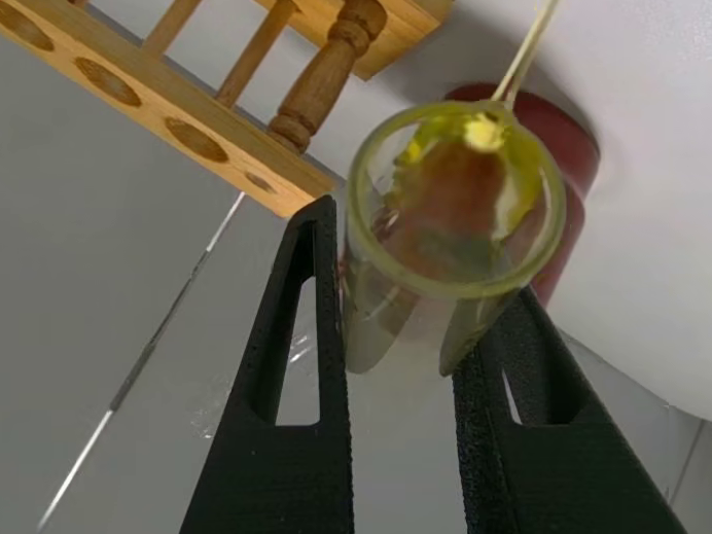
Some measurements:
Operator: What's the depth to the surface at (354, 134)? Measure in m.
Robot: Close to 0.364 m.
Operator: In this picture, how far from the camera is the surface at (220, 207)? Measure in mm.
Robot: About 410 mm from the camera.
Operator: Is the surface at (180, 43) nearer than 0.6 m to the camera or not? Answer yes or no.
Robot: Yes
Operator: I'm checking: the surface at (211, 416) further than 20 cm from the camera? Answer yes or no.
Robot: Yes
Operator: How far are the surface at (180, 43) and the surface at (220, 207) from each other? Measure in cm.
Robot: ~10.0 cm
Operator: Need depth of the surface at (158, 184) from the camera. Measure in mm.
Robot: I'd estimate 396 mm.
